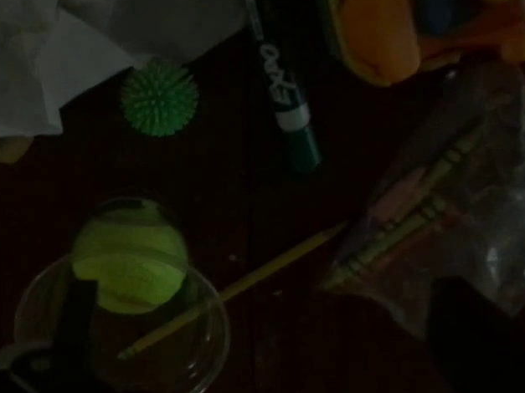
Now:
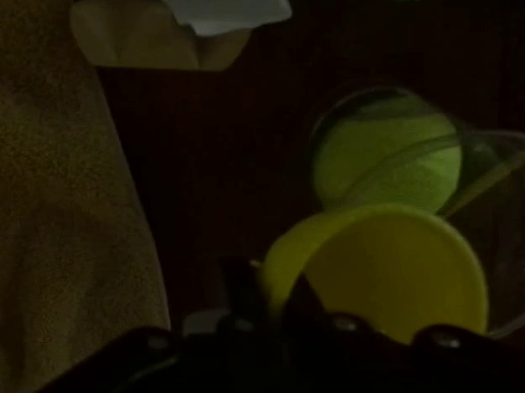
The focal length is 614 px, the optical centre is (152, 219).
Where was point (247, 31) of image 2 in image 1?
[28, 138]
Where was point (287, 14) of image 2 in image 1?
[59, 130]
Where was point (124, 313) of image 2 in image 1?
out of view
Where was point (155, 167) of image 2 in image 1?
out of view
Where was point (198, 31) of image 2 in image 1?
out of view
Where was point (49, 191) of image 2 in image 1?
out of view
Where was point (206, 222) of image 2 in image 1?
[8, 283]
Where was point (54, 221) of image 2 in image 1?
out of view
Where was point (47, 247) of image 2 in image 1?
out of view
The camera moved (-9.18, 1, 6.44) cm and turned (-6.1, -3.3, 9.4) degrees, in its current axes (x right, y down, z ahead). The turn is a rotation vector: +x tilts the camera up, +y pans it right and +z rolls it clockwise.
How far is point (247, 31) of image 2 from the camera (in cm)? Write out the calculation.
In image 1: (28, 138)
Lens distortion: small
Without the rotation = (28, 138) rotated by (6.1, 3.3, -9.4) degrees = (45, 91)
Parallax in x = 45 − 247 = -202 px
Pixels from centre = 45 − 152 = -107 px
Depth = (focal length × move right − pixels from centre × move ahead) ÷ parallax = (614 × (-9.18) − (-107) × 6.44) ÷ (-202) = (-5636.52 − (-689.08)) ÷ (-202) = -4947.44 ÷ (-202) = 24.5 cm
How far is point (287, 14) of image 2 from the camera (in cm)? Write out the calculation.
In image 1: (59, 130)
Lens distortion: small
Without the rotation = (59, 130) rotated by (6.1, 3.3, -9.4) degrees = (74, 77)
Parallax in x = 74 − 287 = -213 px
Pixels from centre = 74 − 152 = -78 px
Depth = (focal length × move right − pixels from centre × move ahead) ÷ parallax = (614 × (-9.18) − (-78) × 6.44) ÷ (-213) = (-5636.52 − (-502.32)) ÷ (-213) = -5134.2 ÷ (-213) = 24.1 cm
